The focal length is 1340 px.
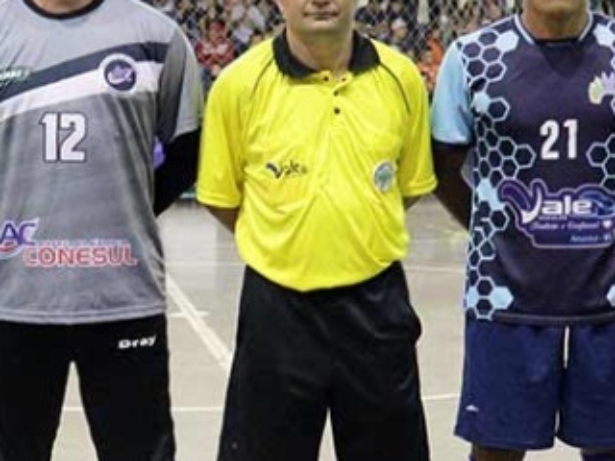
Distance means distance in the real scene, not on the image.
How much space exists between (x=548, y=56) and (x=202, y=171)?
955 mm

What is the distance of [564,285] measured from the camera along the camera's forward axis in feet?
11.7

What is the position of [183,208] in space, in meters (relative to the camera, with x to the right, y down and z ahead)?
(-1.42, -0.25, 15.28)

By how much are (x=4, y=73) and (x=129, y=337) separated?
0.76 meters

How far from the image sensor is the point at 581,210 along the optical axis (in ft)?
11.7

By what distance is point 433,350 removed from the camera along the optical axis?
784 centimetres

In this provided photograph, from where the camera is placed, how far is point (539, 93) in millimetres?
3540

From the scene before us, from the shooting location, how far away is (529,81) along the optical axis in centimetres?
355

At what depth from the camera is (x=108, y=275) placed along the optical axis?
11.3ft

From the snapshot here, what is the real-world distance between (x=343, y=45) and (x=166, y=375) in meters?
1.00

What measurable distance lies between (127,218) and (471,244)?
929mm

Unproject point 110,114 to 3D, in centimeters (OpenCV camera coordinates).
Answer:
(-51, -30, 342)

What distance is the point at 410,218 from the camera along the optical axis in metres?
14.6

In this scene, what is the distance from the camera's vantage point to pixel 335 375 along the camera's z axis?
352cm

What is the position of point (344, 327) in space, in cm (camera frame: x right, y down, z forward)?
(9, 25, 350)

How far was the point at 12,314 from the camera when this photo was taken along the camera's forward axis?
341 centimetres

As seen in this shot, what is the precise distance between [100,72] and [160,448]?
1013mm

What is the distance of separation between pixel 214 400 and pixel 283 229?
3336 millimetres
